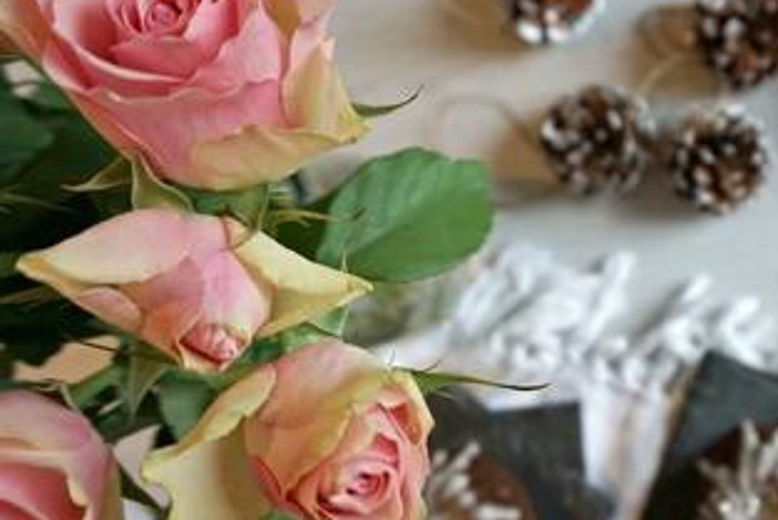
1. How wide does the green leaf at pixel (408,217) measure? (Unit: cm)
Somewhere near 3.5 cm.
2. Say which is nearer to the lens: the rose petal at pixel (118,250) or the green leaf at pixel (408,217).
Going with the rose petal.
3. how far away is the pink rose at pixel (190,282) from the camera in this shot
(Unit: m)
Approximately 0.488 m.
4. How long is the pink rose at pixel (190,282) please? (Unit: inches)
Around 3.1 in long.
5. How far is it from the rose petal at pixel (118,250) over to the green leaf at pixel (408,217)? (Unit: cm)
13.2 cm or so.
